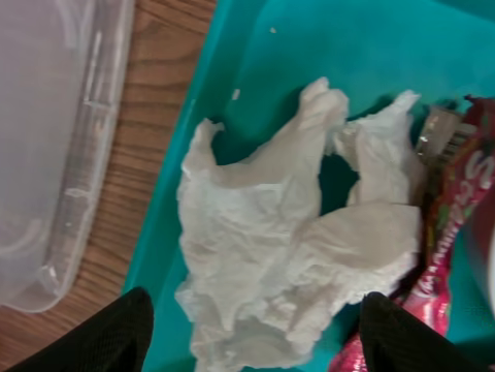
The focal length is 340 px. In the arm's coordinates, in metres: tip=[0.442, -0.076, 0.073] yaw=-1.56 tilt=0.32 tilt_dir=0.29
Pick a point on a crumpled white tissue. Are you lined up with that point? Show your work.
Crumpled white tissue: at (288, 238)
Where the gripper would land: (264, 254)
Offset right in the picture: about 0.009 m
Offset up in the picture: about 0.008 m
Picture right, in the arm's axes = (cos(yaw), sin(yaw)) = (cos(-1.56), sin(-1.56)) = (0.011, -1.000)
Picture up, in the arm's axes = (-sin(yaw), cos(yaw)) = (1.000, 0.011)
Move = offset right * picture right + offset up * picture up = 0.009 * (0.011, -1.000) + 0.008 * (1.000, 0.011) = (0.008, -0.009) m
Target = tip + move = (0.442, -0.076) + (0.008, -0.009) = (0.450, -0.085) m
Length of the move = sqrt(0.008^2 + (-0.009)^2) = 0.012 m
Lined up (within 0.02 m)? 0.012 < 0.02, so yes
